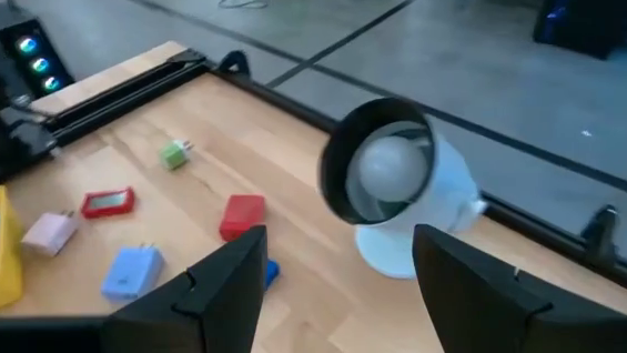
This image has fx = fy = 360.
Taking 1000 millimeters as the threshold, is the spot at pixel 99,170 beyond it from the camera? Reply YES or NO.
NO

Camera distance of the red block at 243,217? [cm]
43.3

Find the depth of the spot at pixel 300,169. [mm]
523

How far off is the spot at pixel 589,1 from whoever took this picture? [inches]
83.6

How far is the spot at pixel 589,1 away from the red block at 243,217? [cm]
263.4

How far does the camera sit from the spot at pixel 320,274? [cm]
40.2

